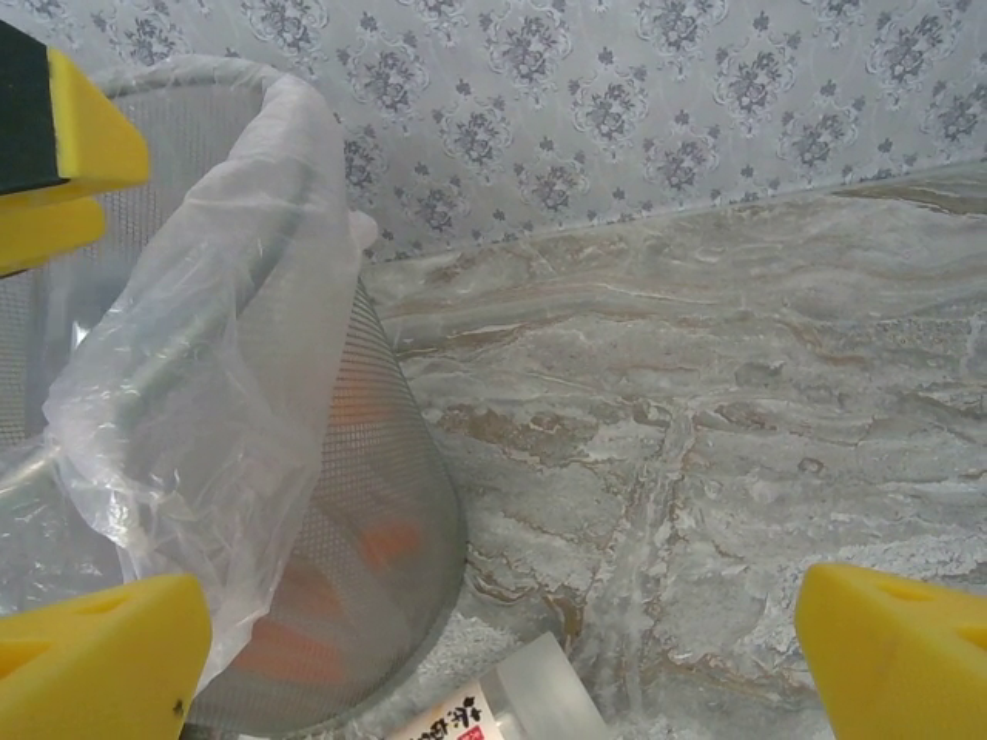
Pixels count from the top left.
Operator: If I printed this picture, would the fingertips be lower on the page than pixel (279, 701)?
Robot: no
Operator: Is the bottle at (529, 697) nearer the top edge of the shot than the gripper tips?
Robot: no
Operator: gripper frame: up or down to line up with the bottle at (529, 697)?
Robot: down
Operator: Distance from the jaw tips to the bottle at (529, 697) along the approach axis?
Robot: 12 cm
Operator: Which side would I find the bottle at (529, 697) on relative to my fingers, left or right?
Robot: right
